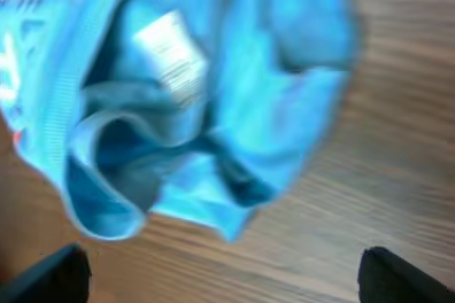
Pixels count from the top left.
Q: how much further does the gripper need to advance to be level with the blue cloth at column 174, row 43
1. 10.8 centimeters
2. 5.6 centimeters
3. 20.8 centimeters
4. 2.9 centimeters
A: 1.
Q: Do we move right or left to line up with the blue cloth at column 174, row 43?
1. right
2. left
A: 2.
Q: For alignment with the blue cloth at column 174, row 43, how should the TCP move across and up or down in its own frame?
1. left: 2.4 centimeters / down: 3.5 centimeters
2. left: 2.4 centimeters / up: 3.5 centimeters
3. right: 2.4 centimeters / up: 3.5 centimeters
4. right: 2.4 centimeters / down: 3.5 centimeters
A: 2.
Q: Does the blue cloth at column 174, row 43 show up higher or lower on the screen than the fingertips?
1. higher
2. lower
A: 1.
